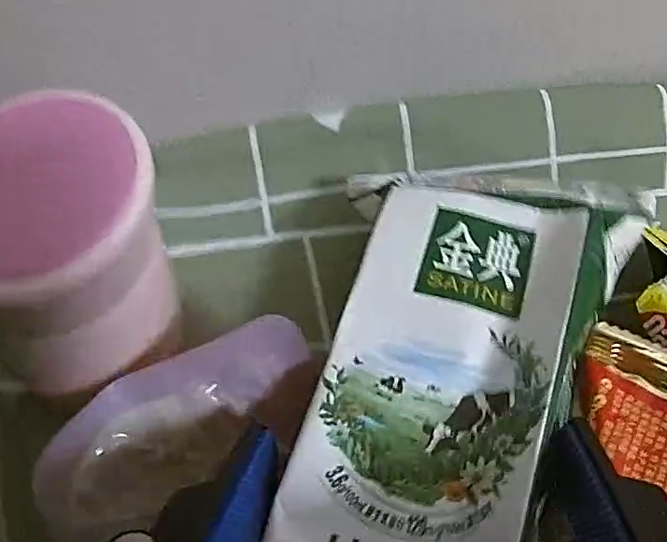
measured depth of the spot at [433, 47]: 15.7 centimeters
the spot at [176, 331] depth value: 14.4 centimeters
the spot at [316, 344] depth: 15.1 centimeters
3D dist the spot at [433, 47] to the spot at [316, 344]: 9.1 centimeters
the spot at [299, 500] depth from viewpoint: 11.1 centimeters
